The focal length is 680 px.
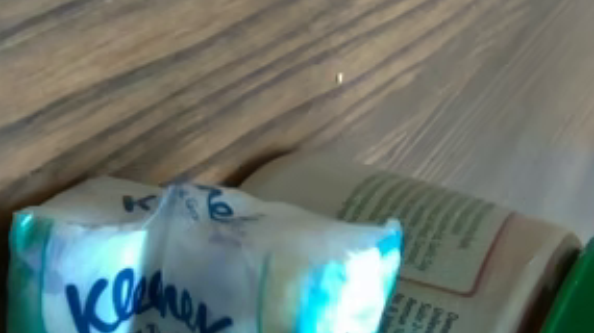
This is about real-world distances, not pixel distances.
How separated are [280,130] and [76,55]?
0.193 ft

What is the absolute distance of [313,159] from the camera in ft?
0.46

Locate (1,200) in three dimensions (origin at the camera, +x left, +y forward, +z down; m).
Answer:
(0.041, 0.090, 0.005)

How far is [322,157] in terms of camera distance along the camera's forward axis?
14.1 cm

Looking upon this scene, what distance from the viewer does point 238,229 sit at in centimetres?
8.1

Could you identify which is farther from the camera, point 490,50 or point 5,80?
point 490,50

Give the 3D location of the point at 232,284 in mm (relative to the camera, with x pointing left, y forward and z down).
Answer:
(8, 78, 14)

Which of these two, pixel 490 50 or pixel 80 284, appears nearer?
pixel 80 284

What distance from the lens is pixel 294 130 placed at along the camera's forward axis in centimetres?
15.1

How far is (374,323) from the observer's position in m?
0.09

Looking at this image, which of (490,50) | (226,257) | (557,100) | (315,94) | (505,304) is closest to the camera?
(226,257)

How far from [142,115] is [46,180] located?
0.066ft

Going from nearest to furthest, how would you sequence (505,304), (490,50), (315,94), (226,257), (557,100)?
(226,257) < (505,304) < (315,94) < (490,50) < (557,100)

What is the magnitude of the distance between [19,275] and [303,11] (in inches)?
3.20

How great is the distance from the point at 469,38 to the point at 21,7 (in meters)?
0.17

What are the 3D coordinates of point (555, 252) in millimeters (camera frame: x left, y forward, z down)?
(-41, 110, 14)

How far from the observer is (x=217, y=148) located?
129mm

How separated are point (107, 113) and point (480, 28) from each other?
0.16 m

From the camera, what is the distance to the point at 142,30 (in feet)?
0.34

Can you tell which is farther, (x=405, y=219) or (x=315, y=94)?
(x=315, y=94)

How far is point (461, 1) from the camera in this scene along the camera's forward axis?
211mm

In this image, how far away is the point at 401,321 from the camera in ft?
0.34

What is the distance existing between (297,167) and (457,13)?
0.327ft
